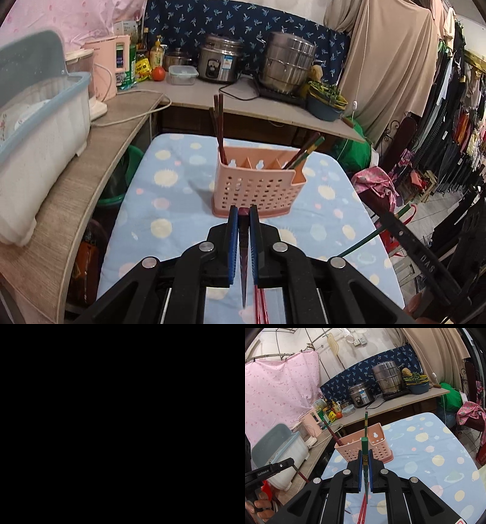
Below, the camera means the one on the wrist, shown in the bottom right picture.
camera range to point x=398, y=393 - 86.6 cm
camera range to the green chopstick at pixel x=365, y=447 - 10.1 cm
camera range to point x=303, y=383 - 97.9 cm
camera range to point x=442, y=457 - 24.3 cm
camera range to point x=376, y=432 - 36.8 cm
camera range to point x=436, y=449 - 28.5 cm
